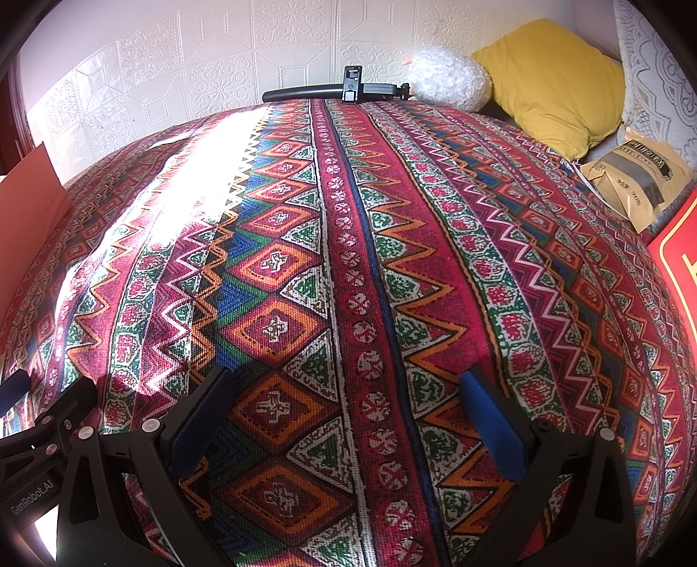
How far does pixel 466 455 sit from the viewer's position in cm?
9.9

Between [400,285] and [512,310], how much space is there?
7.7 centimetres

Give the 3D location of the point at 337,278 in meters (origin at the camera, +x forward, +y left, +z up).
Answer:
(0.165, 0.005, 0.008)

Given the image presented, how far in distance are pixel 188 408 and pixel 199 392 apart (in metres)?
0.010

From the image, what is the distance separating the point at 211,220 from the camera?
0.663 ft

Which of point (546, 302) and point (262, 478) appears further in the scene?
point (546, 302)

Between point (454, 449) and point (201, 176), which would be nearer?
point (454, 449)

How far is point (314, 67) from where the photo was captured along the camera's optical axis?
0.512m

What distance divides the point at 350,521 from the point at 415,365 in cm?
8.3

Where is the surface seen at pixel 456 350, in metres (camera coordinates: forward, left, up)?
(0.134, -0.060, -0.032)

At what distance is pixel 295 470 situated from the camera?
0.097 m

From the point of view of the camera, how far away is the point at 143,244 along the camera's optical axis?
183 mm

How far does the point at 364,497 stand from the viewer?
0.295 feet

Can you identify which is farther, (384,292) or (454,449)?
(384,292)

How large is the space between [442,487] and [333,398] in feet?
0.222

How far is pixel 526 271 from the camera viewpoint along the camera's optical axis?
0.171 m

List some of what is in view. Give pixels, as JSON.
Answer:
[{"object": "yellow cushion", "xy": [553, 79]}, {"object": "kraft pouch", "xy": [641, 179]}]

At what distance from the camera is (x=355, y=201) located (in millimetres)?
218
